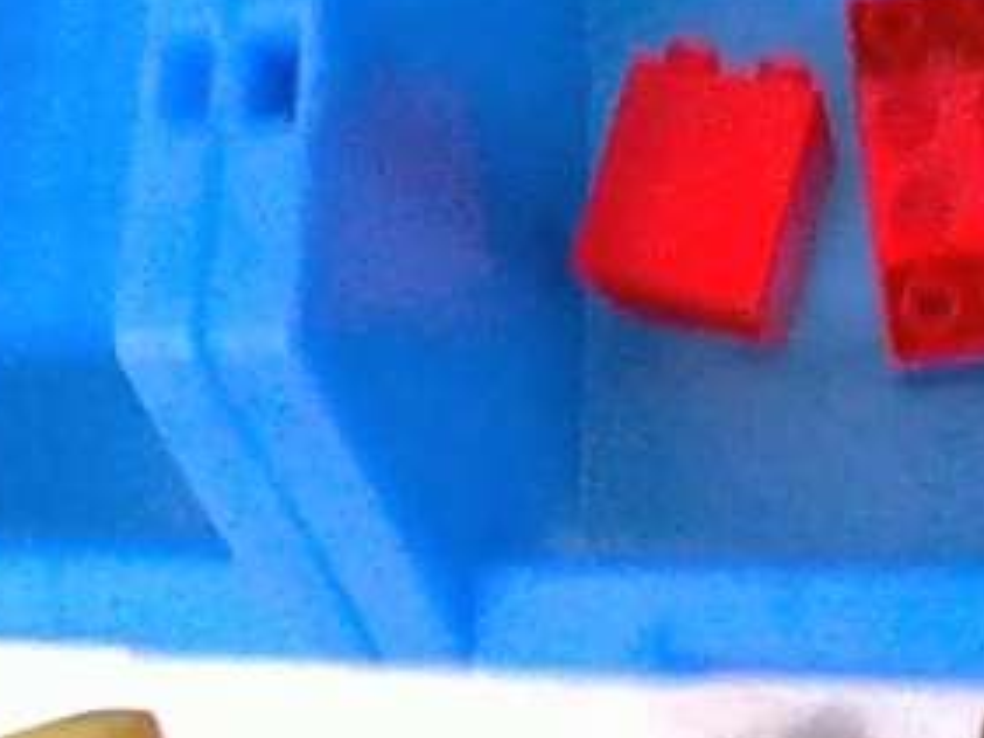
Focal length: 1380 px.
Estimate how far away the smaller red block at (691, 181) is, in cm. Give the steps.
Real span: about 3.7 cm
Edges: (605, 158), (818, 215)
Span in the image = sqrt((818 - 605)^2 + (215 - 158)^2) = 220 px
Distance = focal length * real span / span in the image = 1380 * 3.7 / 220 = 23.2 cm
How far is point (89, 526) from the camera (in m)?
0.269
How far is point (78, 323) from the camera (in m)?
0.280
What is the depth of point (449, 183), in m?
0.192
